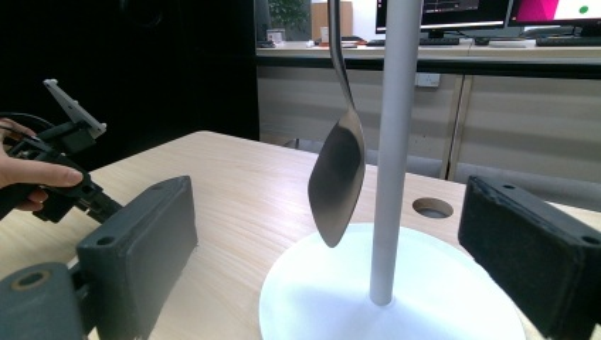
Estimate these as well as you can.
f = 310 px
| the spot at <471, 187> camera range | 9.2 centimetres |
| the spot at <27, 136> depth | 29.6 centimetres |
| the spot at <30, 142> camera range | 28.7 centimetres |
| distance from camera to the spot at <330, 95> | 154.9 centimetres |
